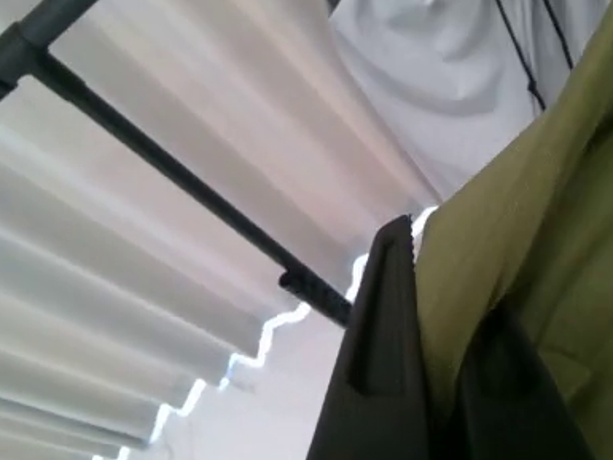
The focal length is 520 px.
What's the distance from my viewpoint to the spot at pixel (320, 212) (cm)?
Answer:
Looks like 155.0 centimetres.
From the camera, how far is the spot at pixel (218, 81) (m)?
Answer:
Close to 1.235 metres.
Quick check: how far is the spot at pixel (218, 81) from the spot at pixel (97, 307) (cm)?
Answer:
About 74.6 centimetres, straight-line.
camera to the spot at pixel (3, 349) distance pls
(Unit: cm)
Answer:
153.2 centimetres.
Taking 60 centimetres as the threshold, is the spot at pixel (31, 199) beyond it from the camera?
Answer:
Yes.
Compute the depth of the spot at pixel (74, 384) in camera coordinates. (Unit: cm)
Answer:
Approximately 169.9 centimetres.
